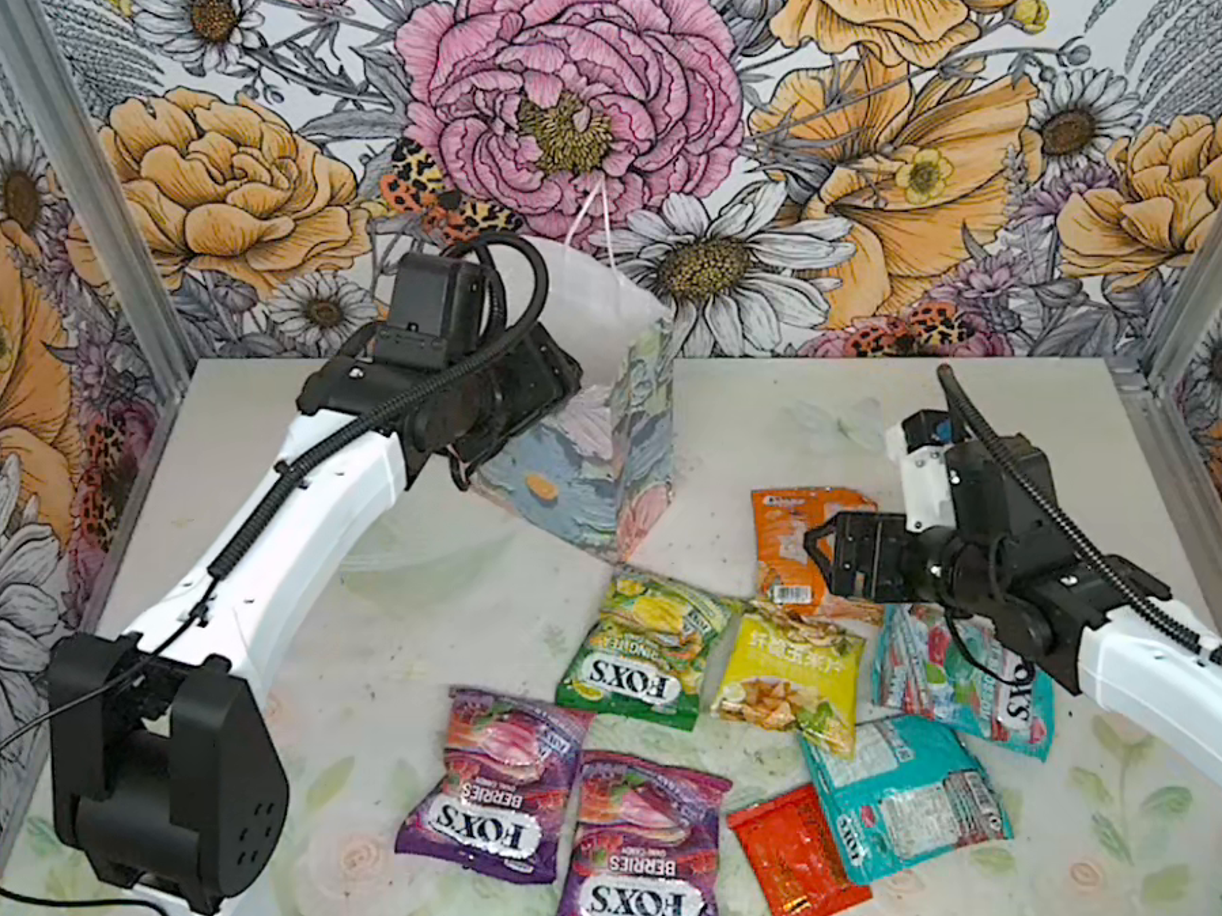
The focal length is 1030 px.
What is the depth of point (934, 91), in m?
1.01
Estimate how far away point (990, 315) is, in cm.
123.4
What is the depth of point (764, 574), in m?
1.03
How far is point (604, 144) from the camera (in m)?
1.05
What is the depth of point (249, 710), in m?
0.49
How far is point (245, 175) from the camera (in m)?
1.08
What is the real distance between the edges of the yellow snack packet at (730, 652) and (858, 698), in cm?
12.3
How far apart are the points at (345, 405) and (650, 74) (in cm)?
54.6
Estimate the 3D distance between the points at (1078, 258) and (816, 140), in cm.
35.2
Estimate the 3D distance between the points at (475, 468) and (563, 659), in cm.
26.0
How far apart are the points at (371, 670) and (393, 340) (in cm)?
43.7
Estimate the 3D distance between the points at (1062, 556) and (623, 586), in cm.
44.5
